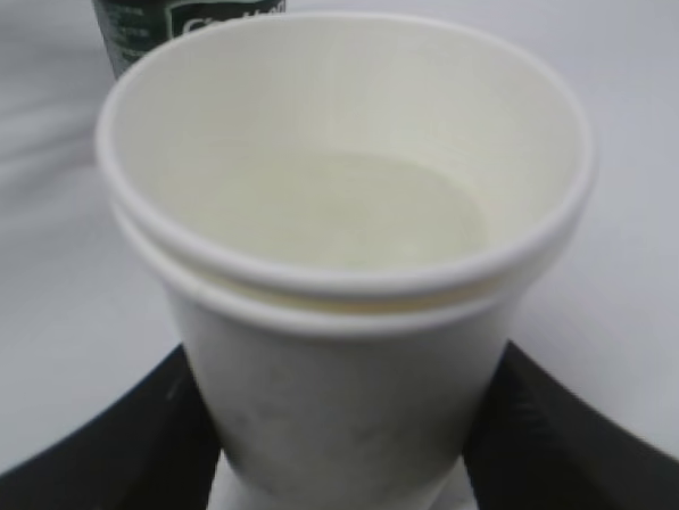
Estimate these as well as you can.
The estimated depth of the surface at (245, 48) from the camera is 10.5 centimeters.
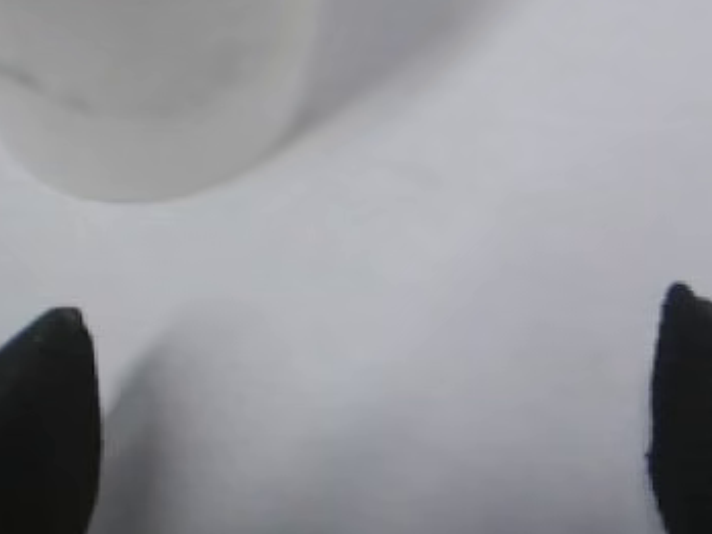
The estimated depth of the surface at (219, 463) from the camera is 14.1 centimeters.
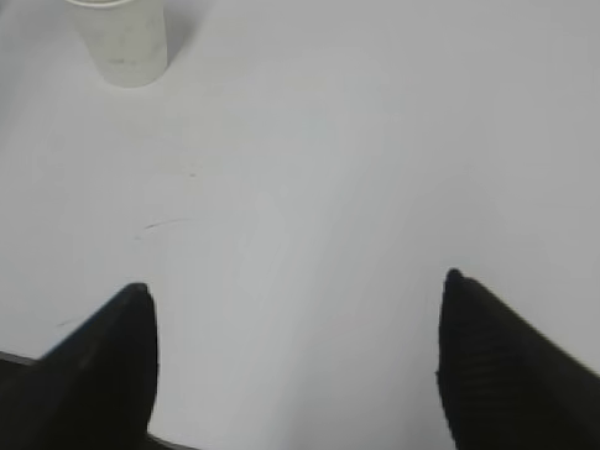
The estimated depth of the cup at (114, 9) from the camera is 38.4 centimeters.
